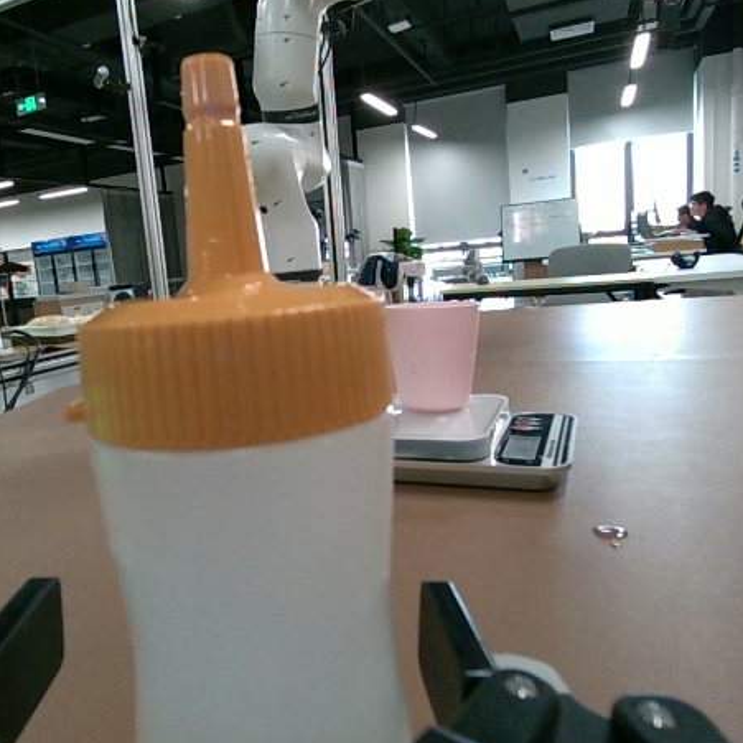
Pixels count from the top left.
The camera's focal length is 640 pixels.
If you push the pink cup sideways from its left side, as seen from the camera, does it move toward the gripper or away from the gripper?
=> Away from the gripper.
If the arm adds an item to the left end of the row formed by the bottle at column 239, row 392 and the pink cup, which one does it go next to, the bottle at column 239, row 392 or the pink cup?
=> The bottle.
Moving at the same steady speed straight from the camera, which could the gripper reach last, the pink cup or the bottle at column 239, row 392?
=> The pink cup.
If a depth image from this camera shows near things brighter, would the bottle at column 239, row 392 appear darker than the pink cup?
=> No.
